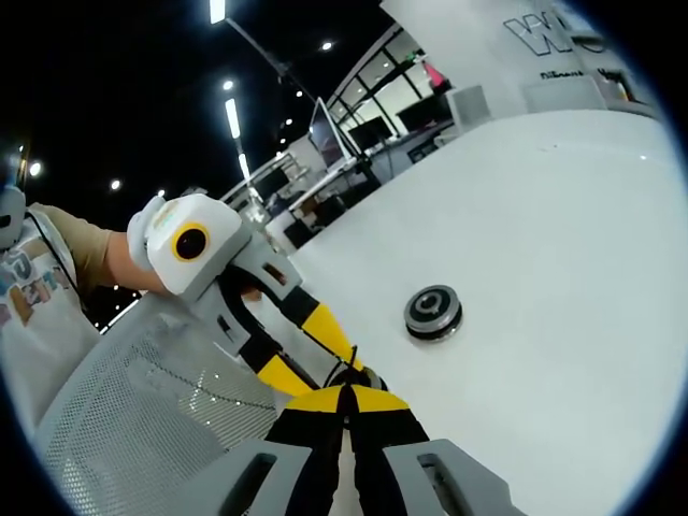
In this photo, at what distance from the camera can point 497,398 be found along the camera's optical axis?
0.089 m

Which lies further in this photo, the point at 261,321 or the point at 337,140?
the point at 337,140

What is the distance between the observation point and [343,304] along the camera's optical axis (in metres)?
0.255

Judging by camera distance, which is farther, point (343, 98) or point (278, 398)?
point (343, 98)

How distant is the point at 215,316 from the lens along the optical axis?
147 mm

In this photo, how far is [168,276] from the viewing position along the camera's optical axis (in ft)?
0.403

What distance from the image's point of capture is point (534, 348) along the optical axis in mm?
94

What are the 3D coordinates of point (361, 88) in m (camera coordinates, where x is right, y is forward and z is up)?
(0.240, 2.772, 2.965)

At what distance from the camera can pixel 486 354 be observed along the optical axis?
0.378 feet

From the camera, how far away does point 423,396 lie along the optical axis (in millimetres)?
120

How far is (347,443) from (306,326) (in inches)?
3.29

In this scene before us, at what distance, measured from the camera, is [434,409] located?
10.8cm

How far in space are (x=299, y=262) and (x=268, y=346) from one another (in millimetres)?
363

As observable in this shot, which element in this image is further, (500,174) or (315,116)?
(315,116)

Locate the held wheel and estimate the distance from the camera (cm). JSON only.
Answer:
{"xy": [370, 378], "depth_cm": 13.0}

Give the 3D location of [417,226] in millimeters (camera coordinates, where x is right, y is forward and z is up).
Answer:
(100, 305, 65)

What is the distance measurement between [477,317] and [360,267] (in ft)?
0.604

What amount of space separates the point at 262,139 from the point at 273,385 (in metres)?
4.401
